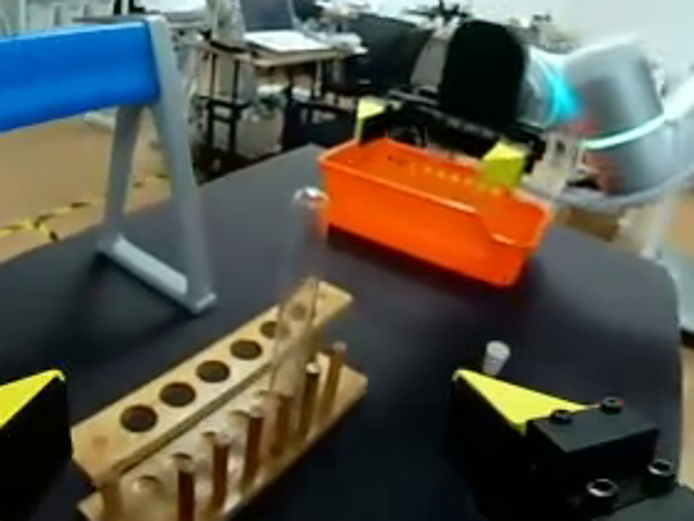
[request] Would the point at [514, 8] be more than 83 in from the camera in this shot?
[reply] yep
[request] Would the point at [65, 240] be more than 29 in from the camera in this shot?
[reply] nope
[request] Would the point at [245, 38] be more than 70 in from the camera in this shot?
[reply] yep
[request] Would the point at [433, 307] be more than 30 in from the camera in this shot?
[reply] nope
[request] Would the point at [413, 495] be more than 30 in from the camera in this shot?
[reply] nope
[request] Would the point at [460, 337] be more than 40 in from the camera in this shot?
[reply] nope
